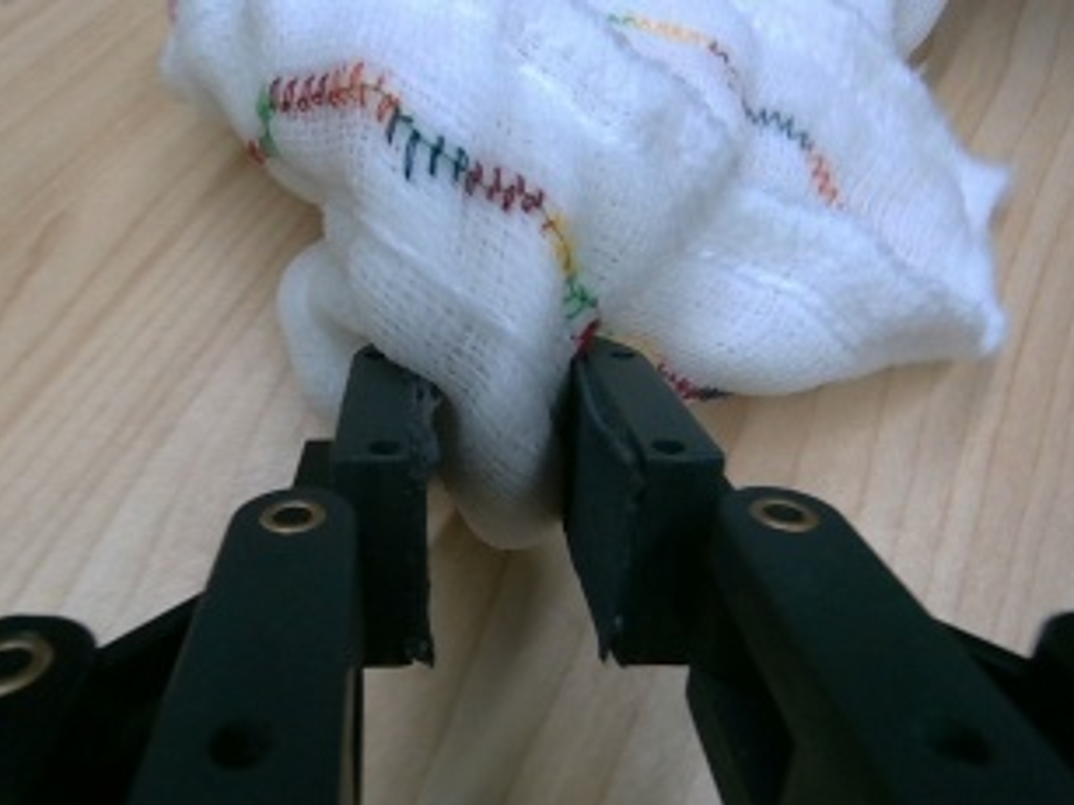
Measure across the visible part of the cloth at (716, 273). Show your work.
Real size ≈ 11.2 cm
Endpoints: (285, 273), (991, 273)
Size in the image = 991 - 285 = 706 px
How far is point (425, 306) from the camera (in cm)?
9.0
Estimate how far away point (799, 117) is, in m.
0.112
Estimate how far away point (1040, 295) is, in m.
0.136
